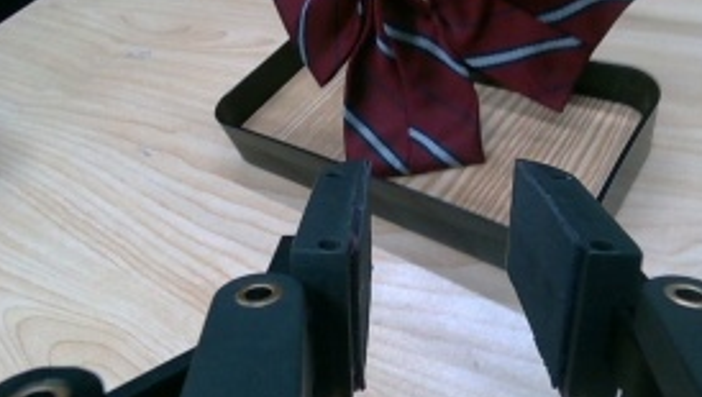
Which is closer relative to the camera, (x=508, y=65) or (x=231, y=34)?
(x=508, y=65)

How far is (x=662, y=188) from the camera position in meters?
0.22

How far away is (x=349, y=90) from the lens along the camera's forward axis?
24.2cm

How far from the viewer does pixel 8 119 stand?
0.42 meters

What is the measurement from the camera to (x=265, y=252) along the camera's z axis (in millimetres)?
259

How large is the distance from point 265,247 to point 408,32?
0.12 meters

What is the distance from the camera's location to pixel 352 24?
0.23 metres

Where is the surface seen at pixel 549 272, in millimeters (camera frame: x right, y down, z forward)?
(30, 11, 83)

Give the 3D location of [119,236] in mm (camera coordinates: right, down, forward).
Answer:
(-118, 20, 297)

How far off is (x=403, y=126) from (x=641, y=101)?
0.335ft

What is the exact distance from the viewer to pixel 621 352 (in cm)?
7.3

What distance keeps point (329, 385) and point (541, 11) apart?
0.585ft

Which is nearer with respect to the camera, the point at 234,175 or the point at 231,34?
the point at 234,175

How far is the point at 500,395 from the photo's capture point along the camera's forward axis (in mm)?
184

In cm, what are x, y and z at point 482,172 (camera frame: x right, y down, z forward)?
(5.7, -1.1, 23.7)

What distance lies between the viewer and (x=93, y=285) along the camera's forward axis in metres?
0.28

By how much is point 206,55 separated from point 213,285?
205mm

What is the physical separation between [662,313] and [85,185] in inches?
13.16

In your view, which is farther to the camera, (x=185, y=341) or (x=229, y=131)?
(x=229, y=131)

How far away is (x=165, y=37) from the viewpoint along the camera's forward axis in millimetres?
437

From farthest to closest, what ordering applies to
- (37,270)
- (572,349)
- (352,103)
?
(37,270) > (352,103) > (572,349)

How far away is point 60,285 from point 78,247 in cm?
2.3

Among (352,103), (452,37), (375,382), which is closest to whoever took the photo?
(375,382)
